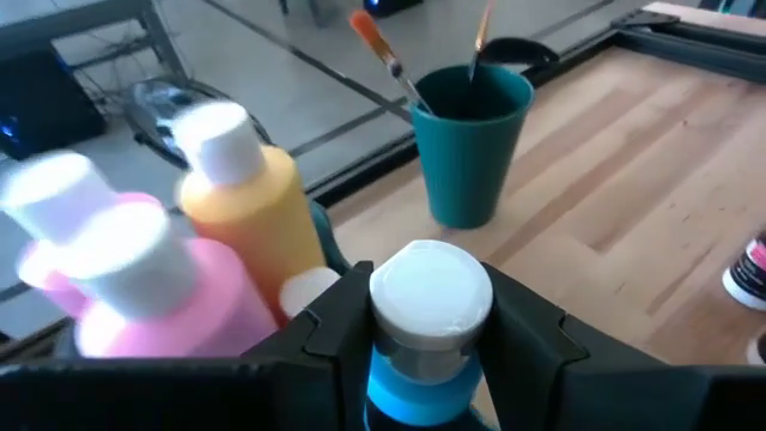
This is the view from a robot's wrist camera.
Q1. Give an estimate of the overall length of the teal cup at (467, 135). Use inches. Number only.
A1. 4.6

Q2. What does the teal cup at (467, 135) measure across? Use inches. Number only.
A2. 2.6

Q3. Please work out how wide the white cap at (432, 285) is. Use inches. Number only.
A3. 1.0

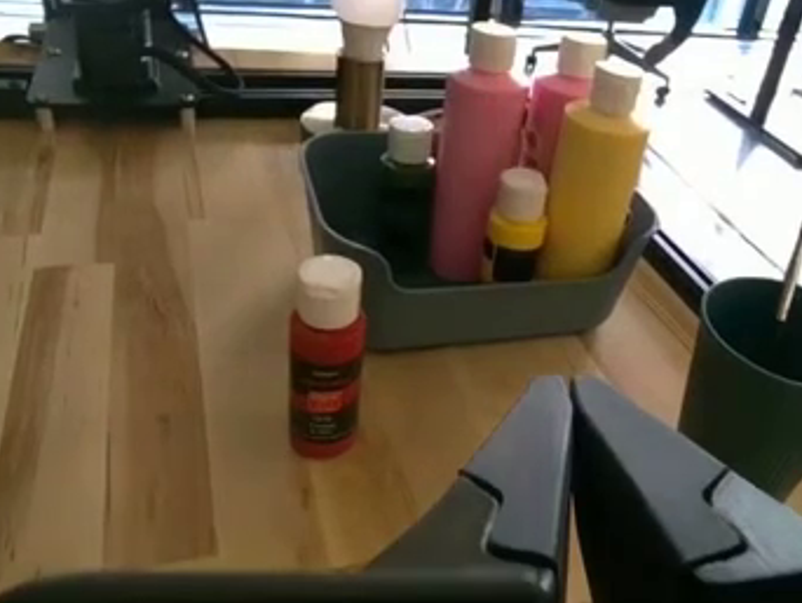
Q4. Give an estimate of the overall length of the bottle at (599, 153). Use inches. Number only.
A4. 5.1

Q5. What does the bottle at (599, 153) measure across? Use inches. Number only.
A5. 2.0

